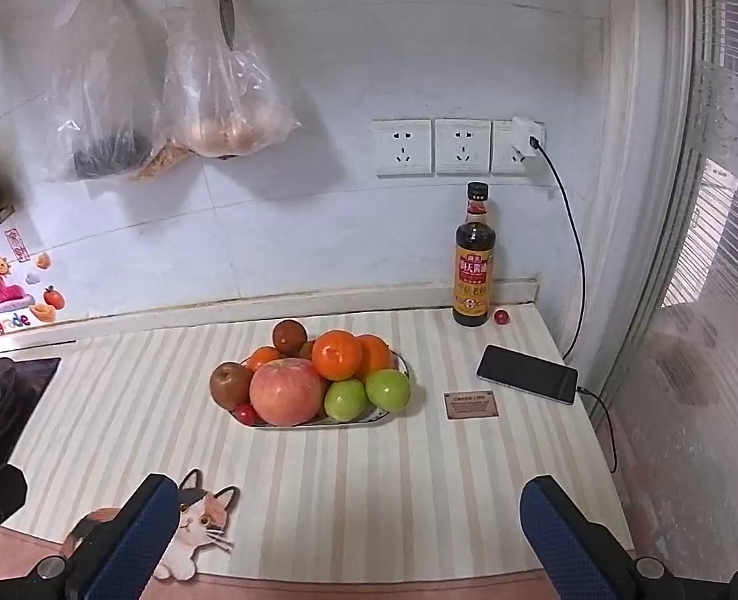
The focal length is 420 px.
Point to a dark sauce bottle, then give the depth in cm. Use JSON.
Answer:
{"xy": [473, 261], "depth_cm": 63.8}

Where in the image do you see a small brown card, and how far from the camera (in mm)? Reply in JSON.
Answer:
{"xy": [471, 404], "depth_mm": 576}

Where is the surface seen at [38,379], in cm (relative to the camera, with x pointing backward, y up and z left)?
(-67.8, -14.4, 70.8)

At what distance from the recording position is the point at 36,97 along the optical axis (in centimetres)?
46.7

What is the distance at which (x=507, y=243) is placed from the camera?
70.0 centimetres

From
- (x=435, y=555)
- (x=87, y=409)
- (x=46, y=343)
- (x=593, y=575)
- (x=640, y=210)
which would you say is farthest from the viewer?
(x=46, y=343)

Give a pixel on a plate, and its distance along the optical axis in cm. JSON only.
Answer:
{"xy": [379, 415], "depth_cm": 55.5}

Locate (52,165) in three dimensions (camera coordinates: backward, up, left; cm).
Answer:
(-43.5, 20.6, 42.8)

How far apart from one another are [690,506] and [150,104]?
90.9 cm

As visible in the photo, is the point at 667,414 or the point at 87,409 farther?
the point at 87,409

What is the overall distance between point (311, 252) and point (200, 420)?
33.1 centimetres

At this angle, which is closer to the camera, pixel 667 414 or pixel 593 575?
pixel 593 575

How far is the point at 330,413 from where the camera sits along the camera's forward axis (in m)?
0.52

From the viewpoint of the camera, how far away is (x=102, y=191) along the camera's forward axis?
604 millimetres

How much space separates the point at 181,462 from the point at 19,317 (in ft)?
2.15

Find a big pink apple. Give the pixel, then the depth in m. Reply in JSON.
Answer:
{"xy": [285, 392], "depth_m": 0.499}

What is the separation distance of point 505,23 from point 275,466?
69.3cm

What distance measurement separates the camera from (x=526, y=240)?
2.281ft

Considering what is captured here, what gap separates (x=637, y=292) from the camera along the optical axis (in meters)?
0.54

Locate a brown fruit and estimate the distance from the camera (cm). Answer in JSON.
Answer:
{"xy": [231, 384], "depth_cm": 52.9}

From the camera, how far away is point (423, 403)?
58.4 cm

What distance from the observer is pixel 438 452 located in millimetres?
515

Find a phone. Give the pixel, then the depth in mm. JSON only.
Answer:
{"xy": [528, 373], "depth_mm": 606}
